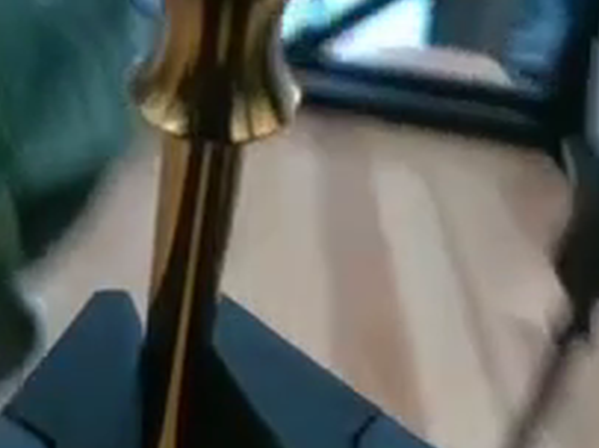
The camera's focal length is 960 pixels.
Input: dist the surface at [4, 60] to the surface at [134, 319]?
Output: I'd say 23.2 cm.
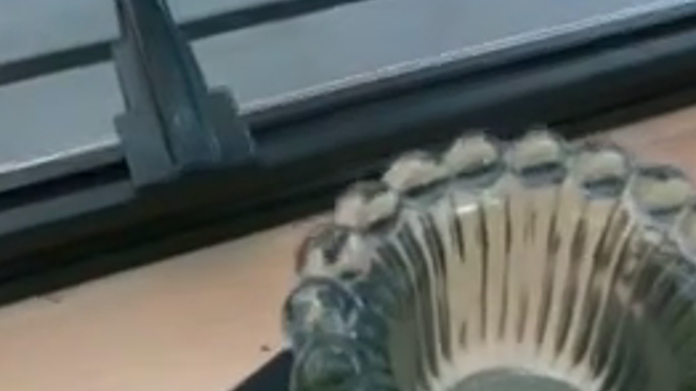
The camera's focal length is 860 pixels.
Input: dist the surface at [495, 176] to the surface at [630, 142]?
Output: I'd say 14.2 cm.
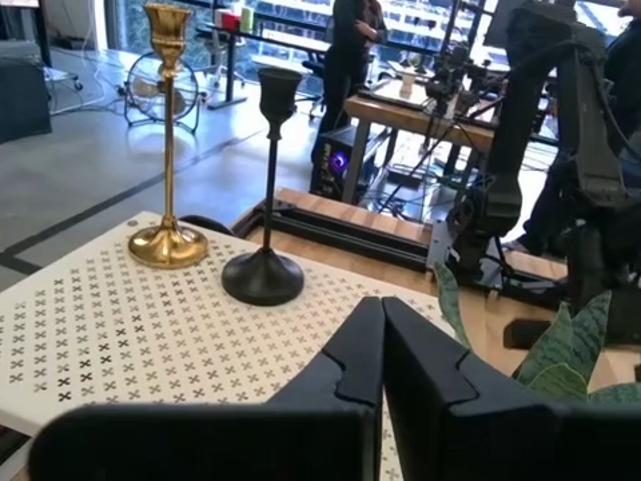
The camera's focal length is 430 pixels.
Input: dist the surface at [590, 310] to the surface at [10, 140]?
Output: I'd say 347.2 cm.
